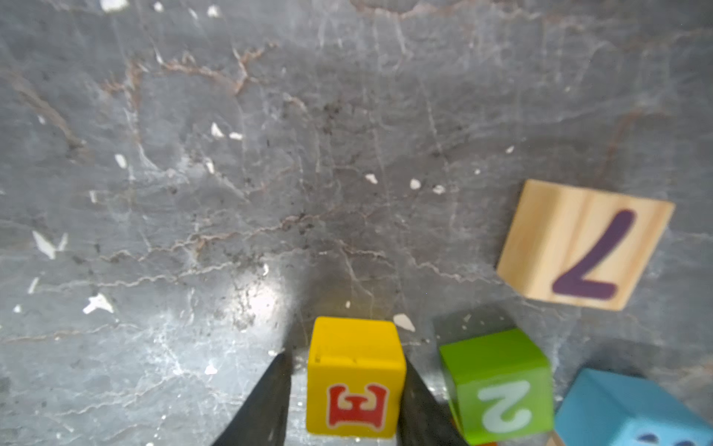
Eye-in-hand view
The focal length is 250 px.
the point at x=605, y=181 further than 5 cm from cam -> Yes.
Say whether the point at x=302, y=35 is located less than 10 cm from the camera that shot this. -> Yes.
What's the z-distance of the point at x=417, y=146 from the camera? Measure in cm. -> 7.3 cm.
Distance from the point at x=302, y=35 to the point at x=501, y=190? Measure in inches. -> 2.8 in.
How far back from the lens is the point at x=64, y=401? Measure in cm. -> 10.5 cm.
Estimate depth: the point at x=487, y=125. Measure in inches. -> 2.8 in.
